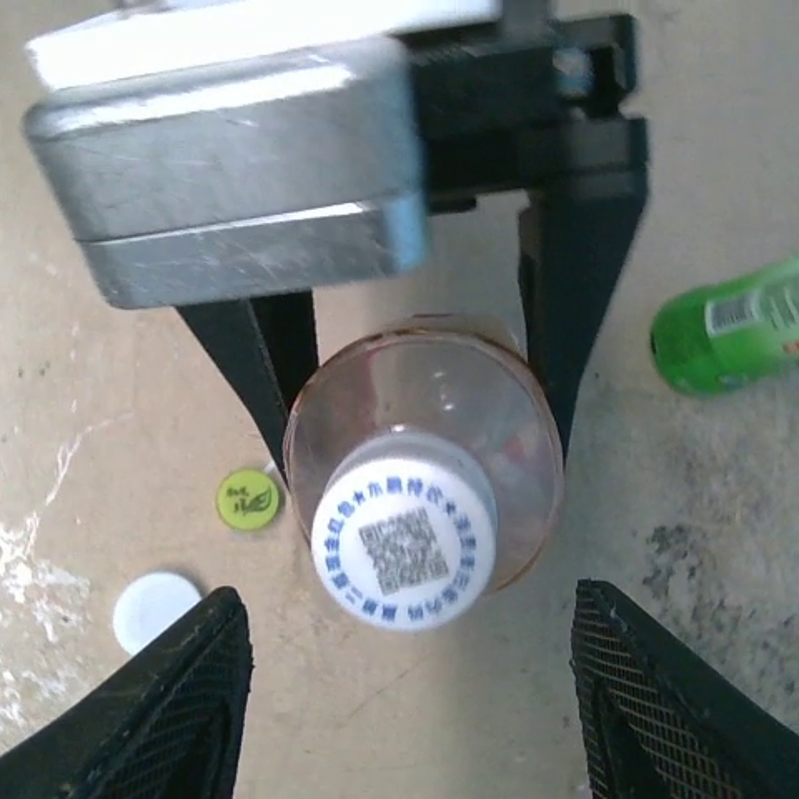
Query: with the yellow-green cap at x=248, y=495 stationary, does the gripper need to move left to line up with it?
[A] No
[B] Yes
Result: [B] Yes
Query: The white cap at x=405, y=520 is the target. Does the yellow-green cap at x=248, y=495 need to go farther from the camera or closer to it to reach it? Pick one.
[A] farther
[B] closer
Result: [B] closer
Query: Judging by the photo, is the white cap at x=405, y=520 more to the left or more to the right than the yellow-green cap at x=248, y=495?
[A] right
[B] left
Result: [A] right
